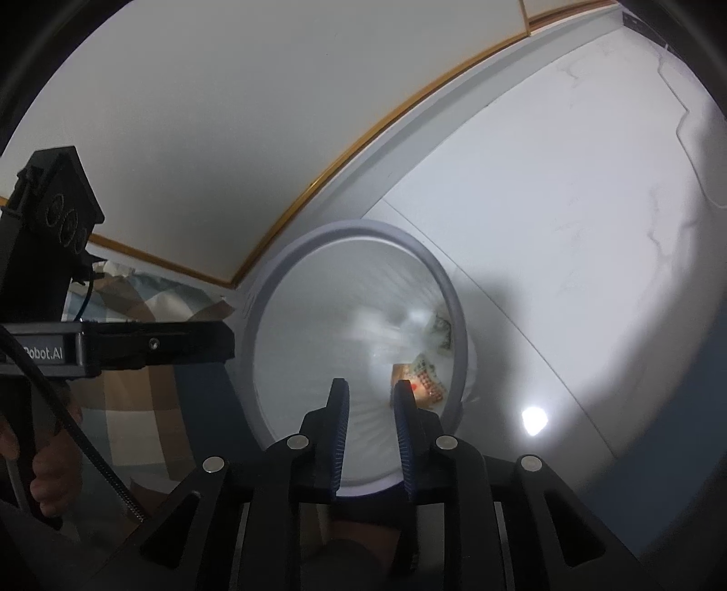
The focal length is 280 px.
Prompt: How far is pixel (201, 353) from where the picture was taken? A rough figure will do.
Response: It's 10cm away.

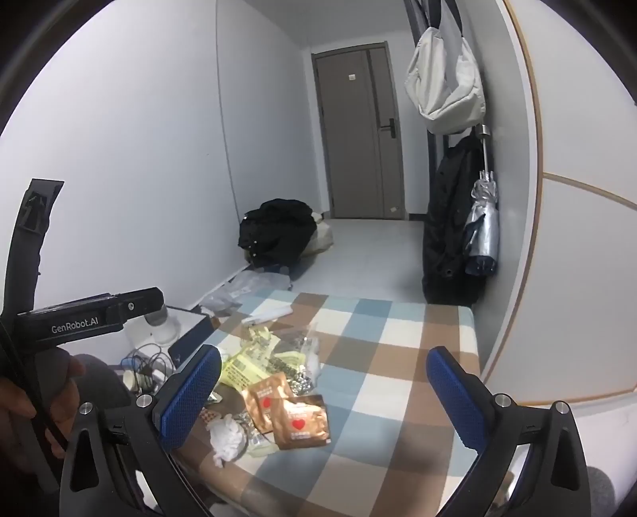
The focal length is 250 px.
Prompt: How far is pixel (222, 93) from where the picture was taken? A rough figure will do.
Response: It's 108cm away.

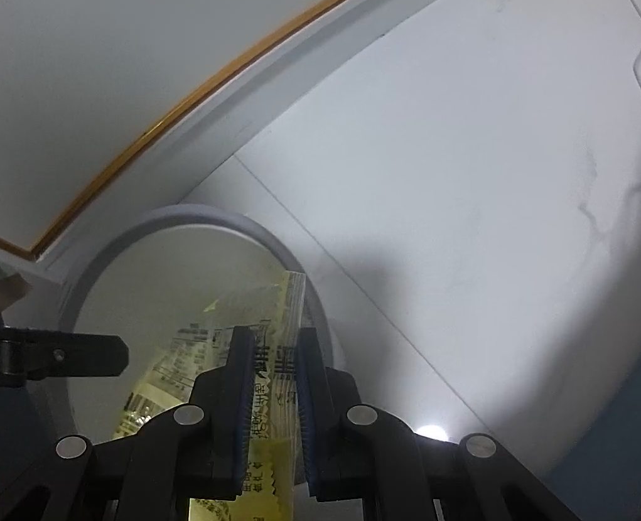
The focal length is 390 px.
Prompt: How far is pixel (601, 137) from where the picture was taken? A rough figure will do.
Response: It's 41cm away.

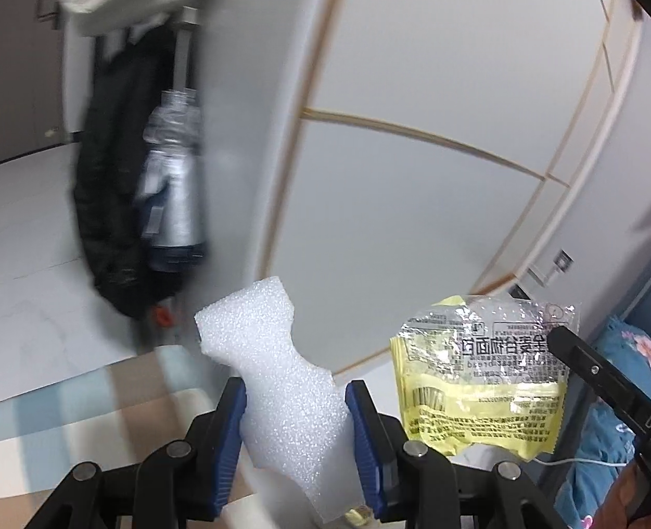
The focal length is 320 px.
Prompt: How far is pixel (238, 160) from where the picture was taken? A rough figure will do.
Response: It's 29cm away.

